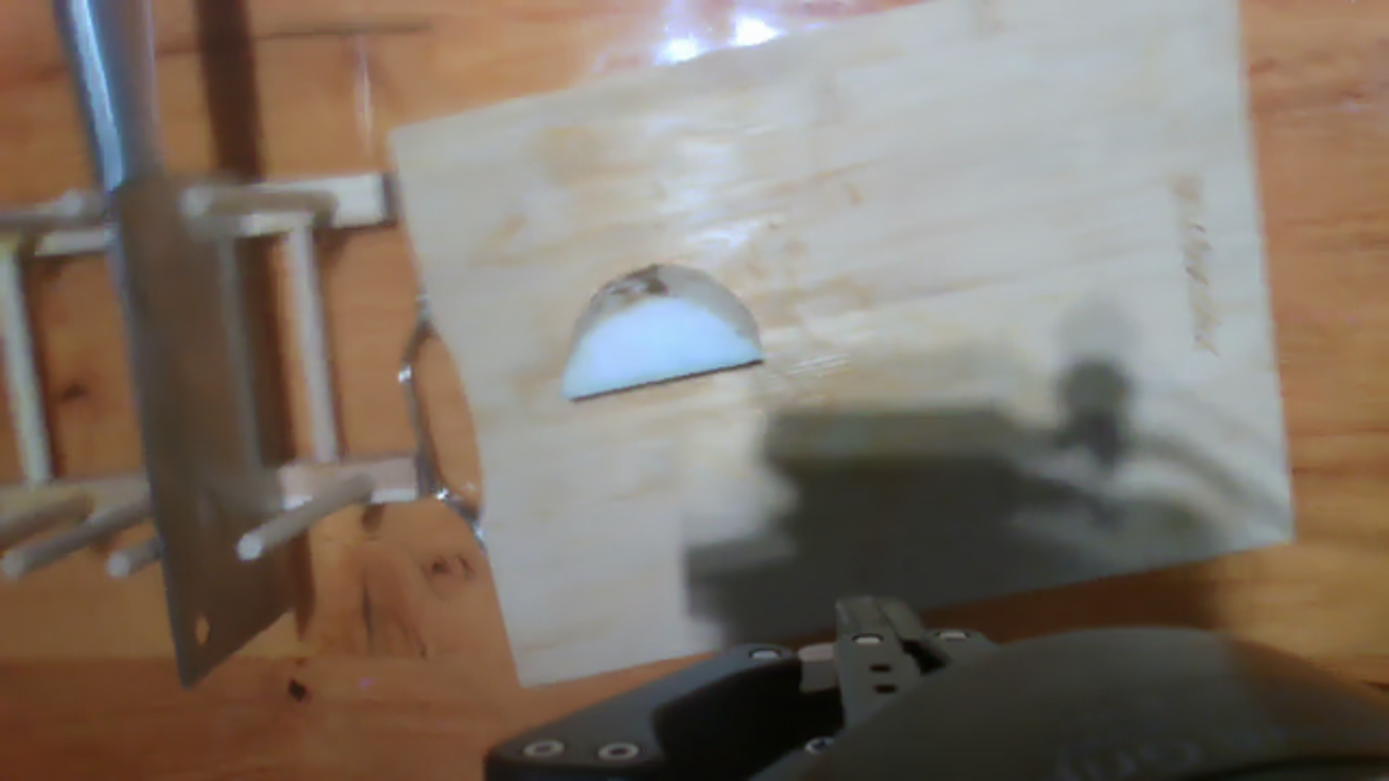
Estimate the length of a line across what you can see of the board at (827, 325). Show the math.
Actual span: about 32.6 cm
Endpoints: (469, 394), (1262, 243)
Span in the image = sqrt((1262 - 469)^2 + (394 - 243)^2) = 807 px
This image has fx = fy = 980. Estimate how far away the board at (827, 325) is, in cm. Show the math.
Distance from the camera = focal length * actual span / span in the image = 980 * 32.6 / 807 = 39.6 cm
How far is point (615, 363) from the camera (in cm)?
37.0
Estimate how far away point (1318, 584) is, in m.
0.411
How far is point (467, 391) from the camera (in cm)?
41.4
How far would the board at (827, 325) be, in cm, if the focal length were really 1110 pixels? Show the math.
Distance from the camera = focal length * actual span / span in the image = 1110 * 32.6 / 807 = 44.8 cm
